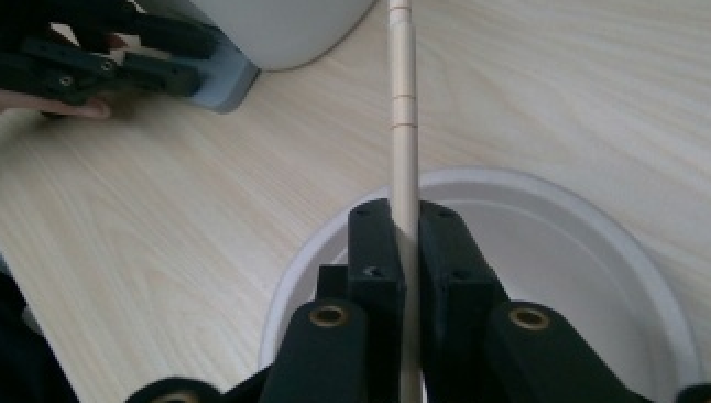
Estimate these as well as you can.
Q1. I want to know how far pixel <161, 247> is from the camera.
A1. 26.6cm

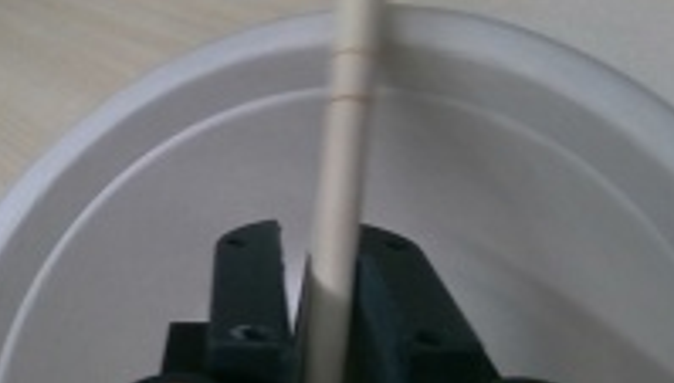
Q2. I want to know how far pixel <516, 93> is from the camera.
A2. 11.0cm

